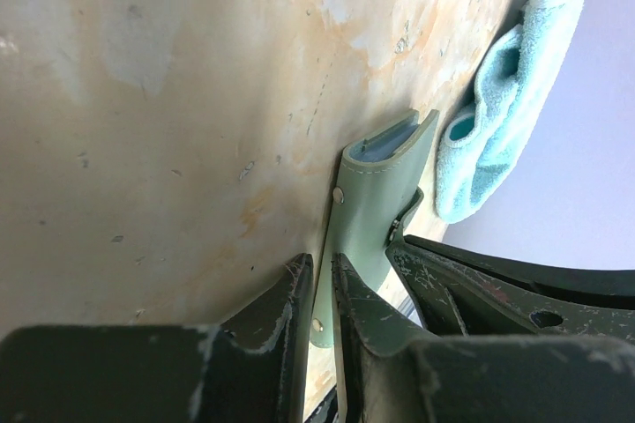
Query: How much reach is still needed along the approach axis to get level with the light blue towel at (487, 134), in cm? Digits only.
Result: 14.1
Query: How far is the light blue towel at (487, 134) displaced sideways from the gripper fingers, in cm? Digits only. Use signs: + is right.
Result: +12.3
